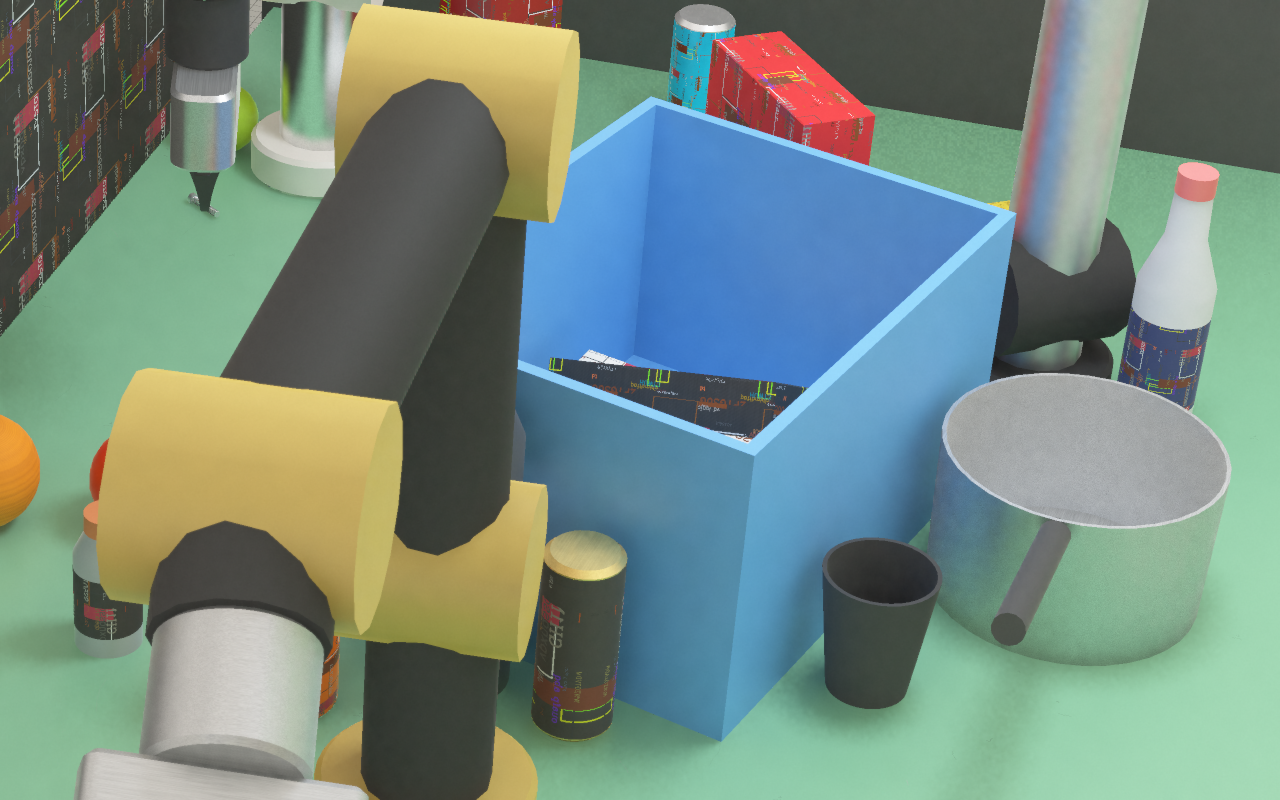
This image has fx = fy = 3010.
The distance of the cup seen at x=875, y=618 from the pot seen at x=1085, y=478 is about 0.32 m.
The bottle seen at x=1175, y=296 lies at roughly 2.22 m from the camera.
Along the camera's viewing axis, the can seen at x=578, y=635 is 1.89 m out.
Looking at the pot seen at x=1085, y=478 and the surface at x=272, y=426, the camera sits closer to the surface at x=272, y=426.
